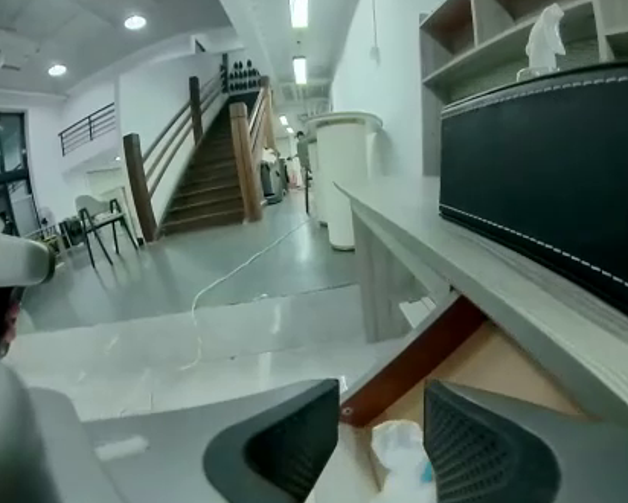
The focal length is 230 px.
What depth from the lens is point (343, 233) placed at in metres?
1.329

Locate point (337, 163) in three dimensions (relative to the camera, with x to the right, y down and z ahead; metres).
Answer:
(0.111, -0.469, 1.209)

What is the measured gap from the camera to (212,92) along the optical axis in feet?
14.867

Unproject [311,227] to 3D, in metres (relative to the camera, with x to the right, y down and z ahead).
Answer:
(-0.022, -0.202, 2.012)

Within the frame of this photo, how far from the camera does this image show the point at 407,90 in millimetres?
1007

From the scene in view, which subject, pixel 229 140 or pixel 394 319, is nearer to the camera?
pixel 394 319

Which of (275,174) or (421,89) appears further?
(275,174)

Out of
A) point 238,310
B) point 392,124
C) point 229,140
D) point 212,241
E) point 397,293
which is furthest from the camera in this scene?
point 229,140

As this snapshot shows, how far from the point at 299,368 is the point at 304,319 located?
0.688ft

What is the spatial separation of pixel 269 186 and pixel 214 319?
2941mm

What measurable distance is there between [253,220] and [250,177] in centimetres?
45.4

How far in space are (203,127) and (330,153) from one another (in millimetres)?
4025

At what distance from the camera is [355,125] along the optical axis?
3.674 feet

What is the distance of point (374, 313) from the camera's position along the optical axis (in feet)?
2.931

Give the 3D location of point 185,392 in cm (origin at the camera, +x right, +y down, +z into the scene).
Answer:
(-59.3, 58.1, 89.2)

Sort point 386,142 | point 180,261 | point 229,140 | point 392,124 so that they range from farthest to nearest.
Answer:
point 229,140
point 180,261
point 386,142
point 392,124

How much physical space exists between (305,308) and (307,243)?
714 mm

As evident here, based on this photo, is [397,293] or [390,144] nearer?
[397,293]

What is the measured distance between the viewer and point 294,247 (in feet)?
5.082

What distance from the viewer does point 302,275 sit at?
113.1 centimetres

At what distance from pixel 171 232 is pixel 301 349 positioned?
8.037ft

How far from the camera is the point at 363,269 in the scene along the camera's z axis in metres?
0.829

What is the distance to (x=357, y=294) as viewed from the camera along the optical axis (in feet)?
3.117
